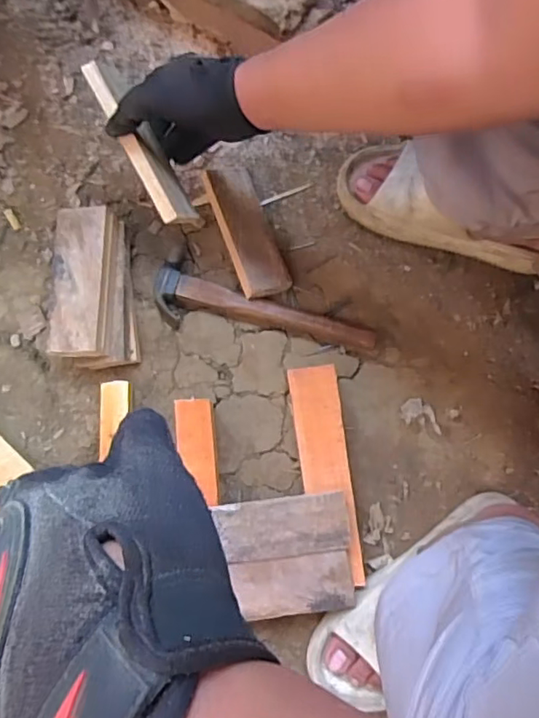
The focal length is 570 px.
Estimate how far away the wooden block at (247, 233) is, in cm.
71.5
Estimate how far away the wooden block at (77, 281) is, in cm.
65.1
